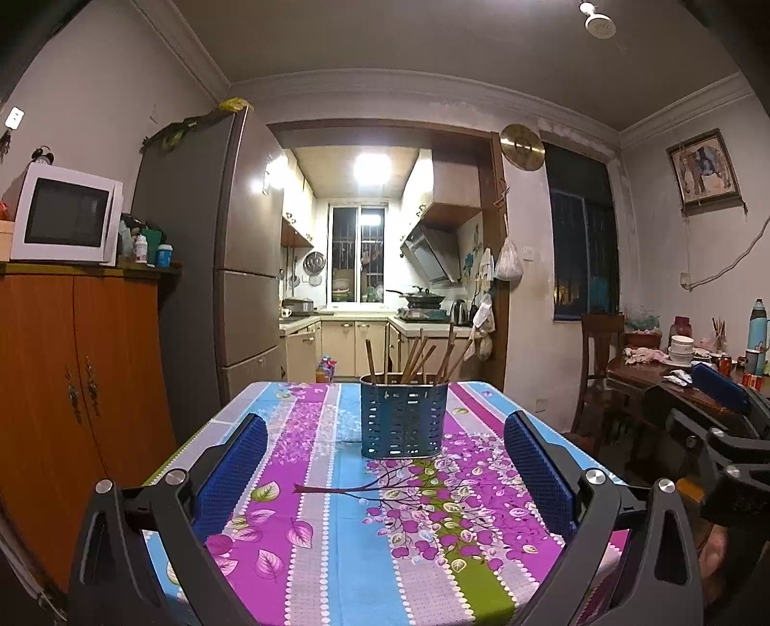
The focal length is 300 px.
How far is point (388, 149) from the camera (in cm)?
233.2
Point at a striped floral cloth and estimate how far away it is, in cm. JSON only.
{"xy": [337, 506], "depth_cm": 35.4}
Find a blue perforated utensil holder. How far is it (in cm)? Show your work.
Pixel: (403, 417)
Edge pixels: (361, 416), (444, 416)
Apparent size = 444 - 361 = 83 px
True size ≈ 14.3 cm
Distance from the camera = focal length × true size / apparent size = 300 × 14.3 / 83 = 51.7 cm
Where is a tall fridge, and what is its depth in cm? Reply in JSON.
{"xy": [226, 270], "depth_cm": 93.8}
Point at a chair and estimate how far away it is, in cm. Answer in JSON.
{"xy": [602, 357], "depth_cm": 170.8}
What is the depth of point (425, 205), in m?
2.095
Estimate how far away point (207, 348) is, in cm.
94.9
